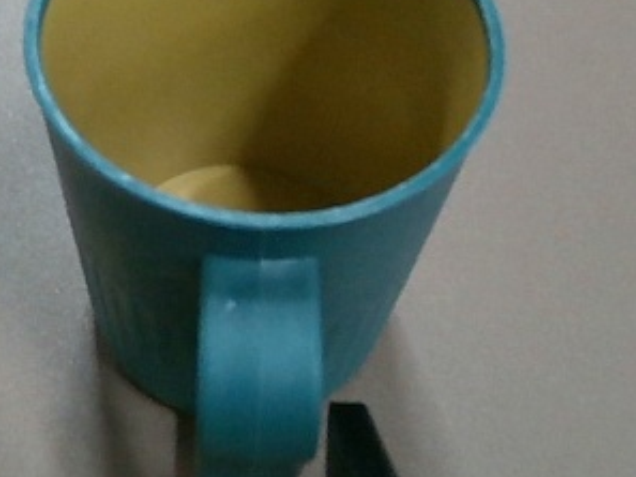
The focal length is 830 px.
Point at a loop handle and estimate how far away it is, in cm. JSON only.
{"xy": [258, 383], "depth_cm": 11.8}
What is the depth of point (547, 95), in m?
0.261
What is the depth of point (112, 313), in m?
0.172
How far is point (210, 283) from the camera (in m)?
0.124
